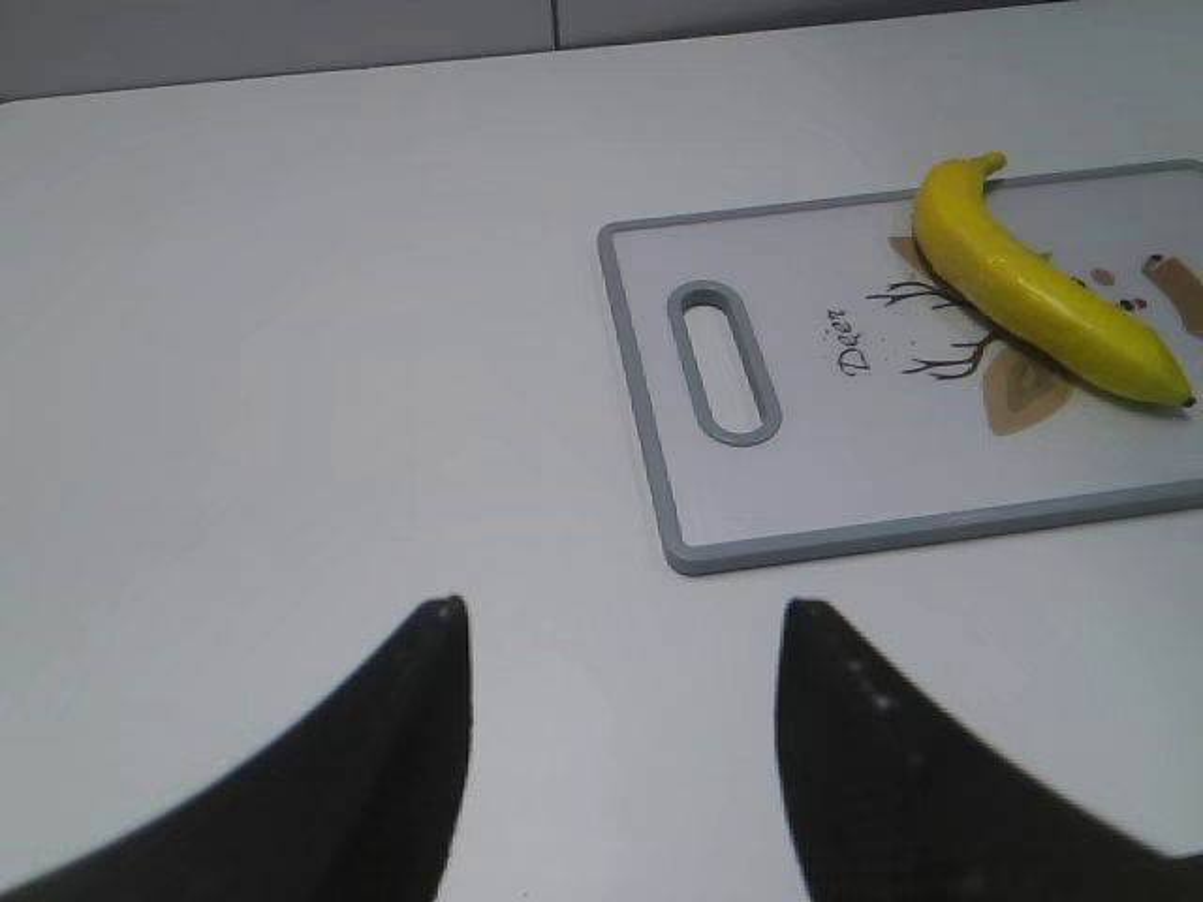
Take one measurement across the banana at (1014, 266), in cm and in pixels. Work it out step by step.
Physical size: about 15.7 cm
Endpoints: (932, 169), (1126, 397)
Size in the image = sqrt((1126 - 932)^2 + (397 - 169)^2) = 299 px
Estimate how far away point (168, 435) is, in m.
0.438
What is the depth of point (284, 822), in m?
0.070
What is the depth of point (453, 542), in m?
0.397
